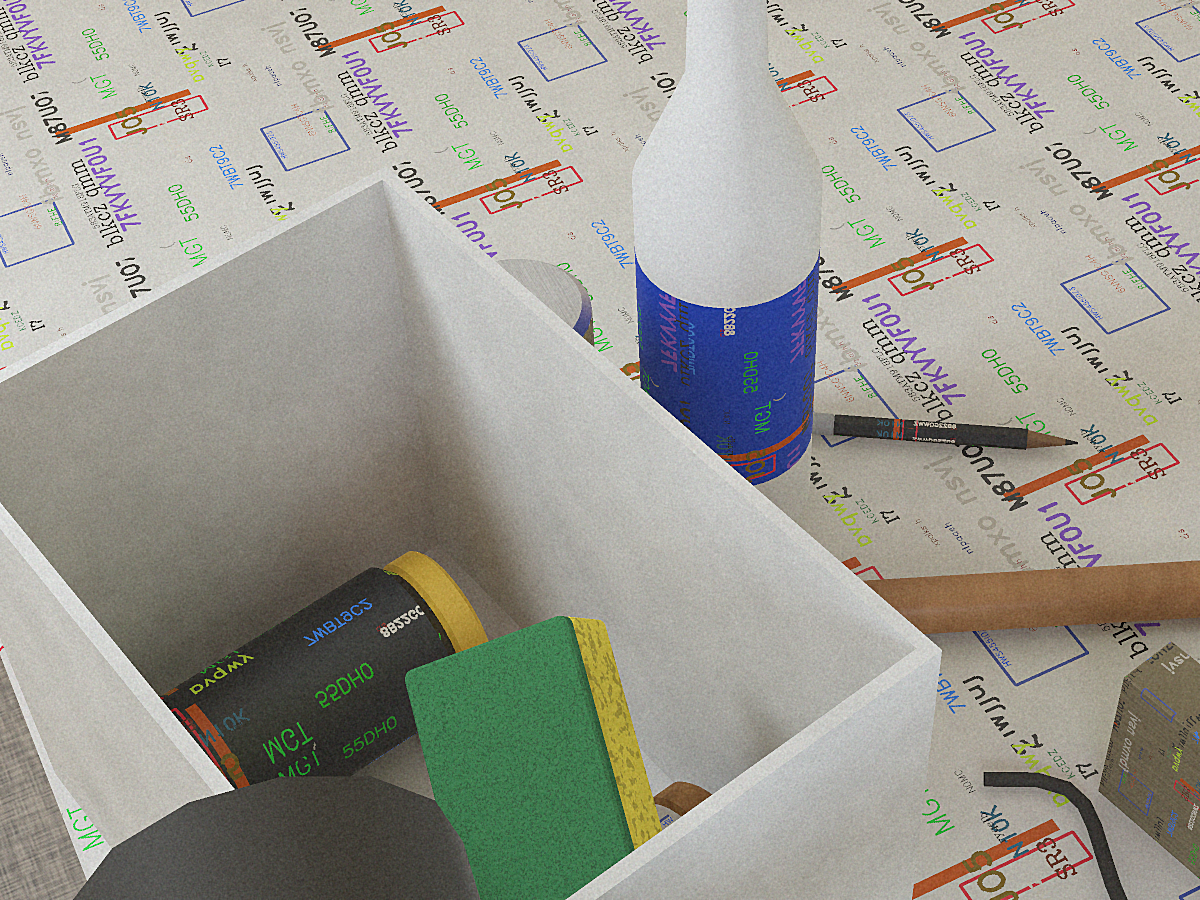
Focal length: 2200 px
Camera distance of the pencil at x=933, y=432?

Roughly 1018 mm.

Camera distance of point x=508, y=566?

Roughly 933 mm.

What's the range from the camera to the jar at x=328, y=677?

Roughly 865 mm.

